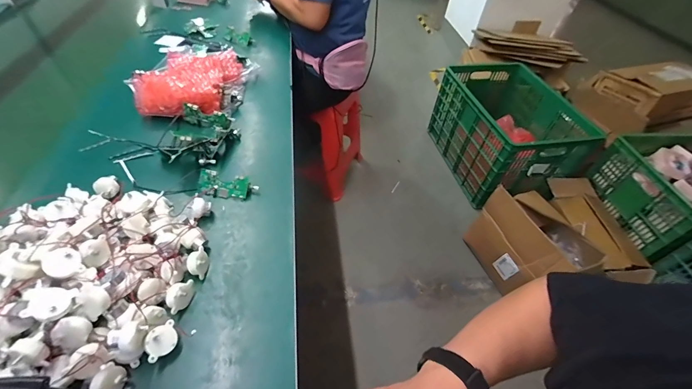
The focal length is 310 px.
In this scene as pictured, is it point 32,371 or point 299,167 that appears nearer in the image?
point 32,371

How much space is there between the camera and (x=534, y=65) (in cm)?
193.6

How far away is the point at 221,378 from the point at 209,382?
1.2cm

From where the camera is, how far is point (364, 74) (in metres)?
1.119

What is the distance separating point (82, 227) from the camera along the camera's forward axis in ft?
1.282

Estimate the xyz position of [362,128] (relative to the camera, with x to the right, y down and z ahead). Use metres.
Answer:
(0.115, -0.451, 2.102)

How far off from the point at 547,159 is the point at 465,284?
66.5 centimetres

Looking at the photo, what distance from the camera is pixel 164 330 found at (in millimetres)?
361

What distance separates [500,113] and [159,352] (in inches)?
76.71

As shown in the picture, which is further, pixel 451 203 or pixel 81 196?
pixel 451 203

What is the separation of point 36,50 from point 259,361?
1.331m

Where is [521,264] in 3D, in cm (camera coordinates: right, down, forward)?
(61.9, 24.9, 109.1)

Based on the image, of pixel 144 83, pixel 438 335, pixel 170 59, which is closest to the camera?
pixel 144 83

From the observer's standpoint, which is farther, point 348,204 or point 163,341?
point 348,204

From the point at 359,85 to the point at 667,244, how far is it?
4.164 ft

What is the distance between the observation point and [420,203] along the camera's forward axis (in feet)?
4.530

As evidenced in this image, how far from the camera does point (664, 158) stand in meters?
1.259

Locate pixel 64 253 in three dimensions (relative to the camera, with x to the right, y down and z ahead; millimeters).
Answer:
(-319, 67, 350)

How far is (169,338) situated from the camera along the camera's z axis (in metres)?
0.361

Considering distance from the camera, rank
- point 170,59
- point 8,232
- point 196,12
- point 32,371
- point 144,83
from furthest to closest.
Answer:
point 196,12 → point 170,59 → point 144,83 → point 8,232 → point 32,371

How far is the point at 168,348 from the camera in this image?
0.357 m

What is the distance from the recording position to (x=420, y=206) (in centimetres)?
138.1

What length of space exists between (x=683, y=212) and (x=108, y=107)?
88.47 inches
